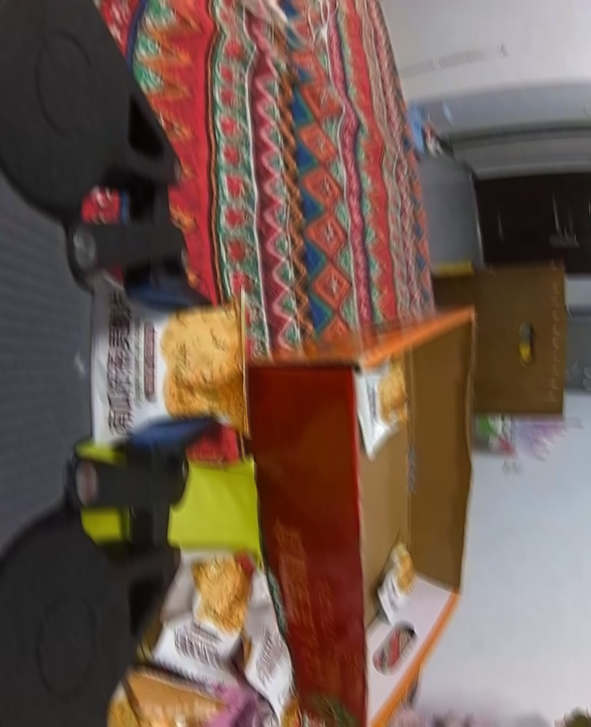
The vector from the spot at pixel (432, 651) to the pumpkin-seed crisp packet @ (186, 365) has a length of 1.00 meters.
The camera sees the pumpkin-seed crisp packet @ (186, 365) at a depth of 0.13 meters.
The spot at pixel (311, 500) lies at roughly 0.18 meters from the camera.
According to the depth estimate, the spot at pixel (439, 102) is 2.05 meters from the camera.
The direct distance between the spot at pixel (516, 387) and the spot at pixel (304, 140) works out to 0.89 meters.
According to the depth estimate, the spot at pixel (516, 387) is 0.91 meters from the camera.
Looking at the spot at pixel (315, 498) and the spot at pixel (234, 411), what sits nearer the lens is the spot at pixel (234, 411).
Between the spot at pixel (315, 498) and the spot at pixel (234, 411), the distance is 0.07 meters.
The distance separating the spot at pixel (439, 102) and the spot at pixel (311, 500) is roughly 2.69 meters.
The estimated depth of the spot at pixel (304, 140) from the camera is 0.24 meters.
